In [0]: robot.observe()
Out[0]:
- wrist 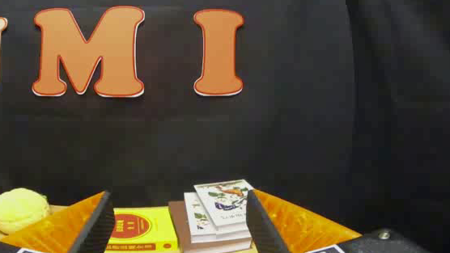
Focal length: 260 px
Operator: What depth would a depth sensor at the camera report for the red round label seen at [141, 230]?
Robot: 550 mm.
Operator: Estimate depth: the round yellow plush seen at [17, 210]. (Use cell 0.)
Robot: 436 mm.
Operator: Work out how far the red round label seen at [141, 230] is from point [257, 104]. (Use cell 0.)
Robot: 560 mm.
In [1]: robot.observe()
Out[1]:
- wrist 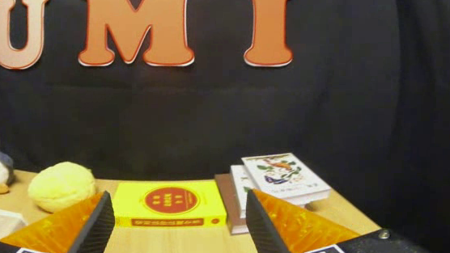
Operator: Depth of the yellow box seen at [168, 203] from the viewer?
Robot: 586 mm.
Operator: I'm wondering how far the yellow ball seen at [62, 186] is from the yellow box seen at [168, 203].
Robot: 247 mm.
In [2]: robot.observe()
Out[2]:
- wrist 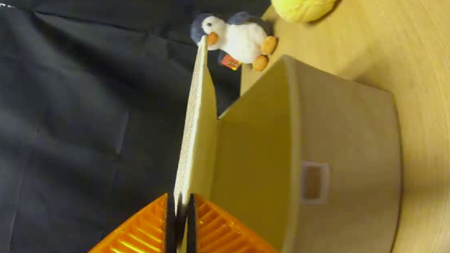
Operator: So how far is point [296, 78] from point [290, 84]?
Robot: 9 mm.
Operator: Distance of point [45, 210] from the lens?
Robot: 804 mm.
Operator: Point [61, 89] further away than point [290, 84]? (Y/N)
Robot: Y.
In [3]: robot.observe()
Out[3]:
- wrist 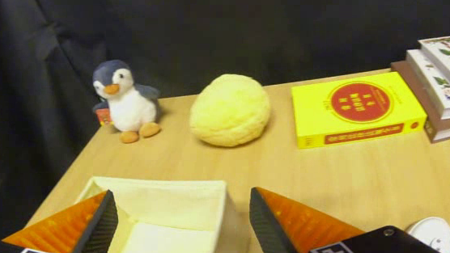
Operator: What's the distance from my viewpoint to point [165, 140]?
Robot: 615 mm.
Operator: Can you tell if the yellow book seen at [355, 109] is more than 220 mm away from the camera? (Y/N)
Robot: Y.
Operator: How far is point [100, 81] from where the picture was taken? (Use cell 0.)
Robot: 720 mm.
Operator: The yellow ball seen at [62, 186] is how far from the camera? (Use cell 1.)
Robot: 504 mm.
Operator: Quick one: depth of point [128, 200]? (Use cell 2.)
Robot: 938 mm.
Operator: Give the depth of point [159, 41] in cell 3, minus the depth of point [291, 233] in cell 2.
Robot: 592 mm.
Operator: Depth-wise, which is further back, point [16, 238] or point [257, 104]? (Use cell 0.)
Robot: Point [257, 104].
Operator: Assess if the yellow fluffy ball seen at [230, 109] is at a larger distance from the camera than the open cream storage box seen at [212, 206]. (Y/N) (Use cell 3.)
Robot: Y.
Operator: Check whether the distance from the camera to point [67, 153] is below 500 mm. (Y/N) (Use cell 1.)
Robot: N.
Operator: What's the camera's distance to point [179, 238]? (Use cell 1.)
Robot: 521 mm.
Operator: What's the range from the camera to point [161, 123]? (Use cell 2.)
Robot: 1051 mm.
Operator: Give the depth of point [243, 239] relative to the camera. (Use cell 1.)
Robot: 528 mm.
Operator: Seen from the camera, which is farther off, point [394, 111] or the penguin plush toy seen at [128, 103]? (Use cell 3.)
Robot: The penguin plush toy seen at [128, 103].
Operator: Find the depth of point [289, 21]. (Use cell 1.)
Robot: 761 mm.
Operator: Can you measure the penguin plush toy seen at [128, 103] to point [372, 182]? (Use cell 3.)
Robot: 541 mm.
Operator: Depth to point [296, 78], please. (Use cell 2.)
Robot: 222 mm.
